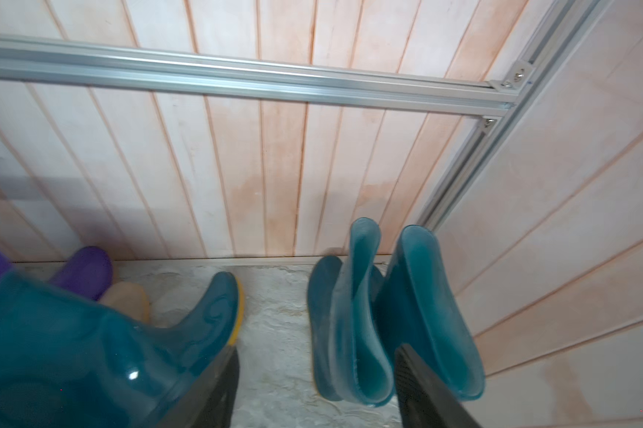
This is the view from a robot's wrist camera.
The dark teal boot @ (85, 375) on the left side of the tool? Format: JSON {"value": true}
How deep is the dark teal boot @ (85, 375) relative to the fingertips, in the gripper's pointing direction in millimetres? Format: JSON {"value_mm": 103}
